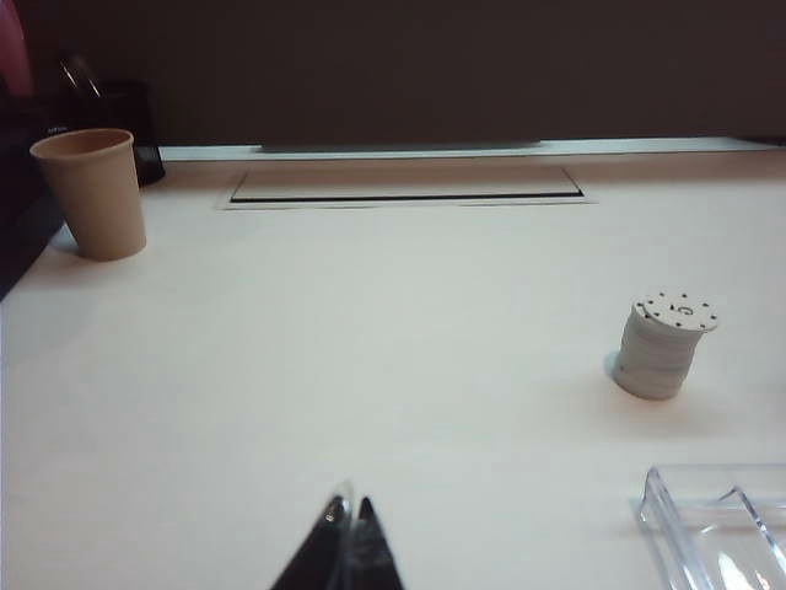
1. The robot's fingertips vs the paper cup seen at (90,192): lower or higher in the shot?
The robot's fingertips are lower in the shot.
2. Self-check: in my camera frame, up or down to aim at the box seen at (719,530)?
It has to go down to point at the box seen at (719,530).
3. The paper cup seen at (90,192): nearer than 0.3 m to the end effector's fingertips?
no
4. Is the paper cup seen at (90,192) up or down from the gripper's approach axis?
In the gripper's frame, the vertical direction toward the paper cup seen at (90,192) is down.
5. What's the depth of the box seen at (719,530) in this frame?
Somewhere near 0.250 m.
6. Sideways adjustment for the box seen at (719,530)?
It's 0.149 m right.
